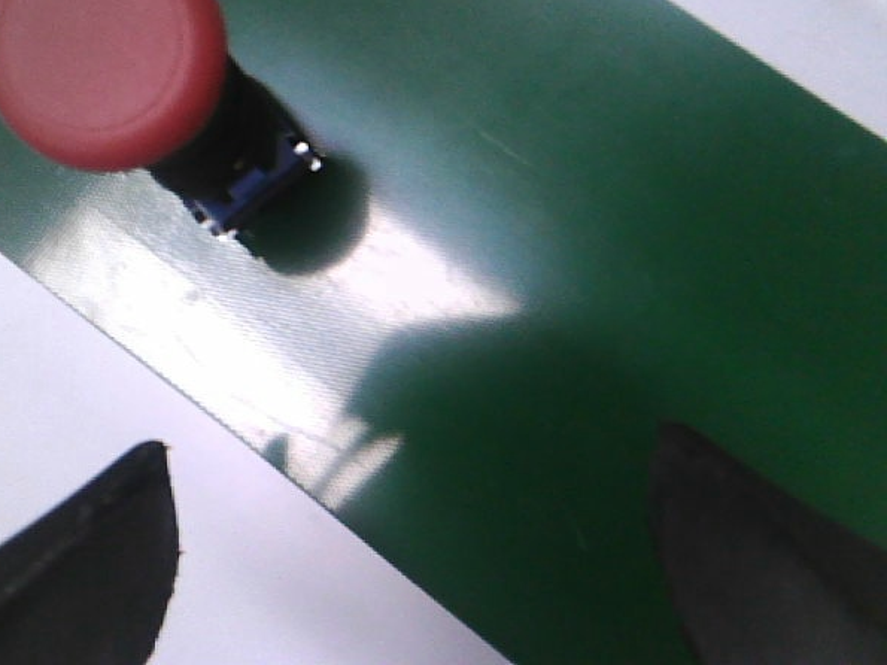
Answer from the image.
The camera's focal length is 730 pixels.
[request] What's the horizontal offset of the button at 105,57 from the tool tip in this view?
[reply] left 0.043 m
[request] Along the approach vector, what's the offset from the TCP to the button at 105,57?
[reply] about 0.007 m
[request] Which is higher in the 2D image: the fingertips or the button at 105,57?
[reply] the button at 105,57
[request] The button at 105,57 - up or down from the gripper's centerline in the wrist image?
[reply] up
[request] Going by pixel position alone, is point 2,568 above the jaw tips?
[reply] no
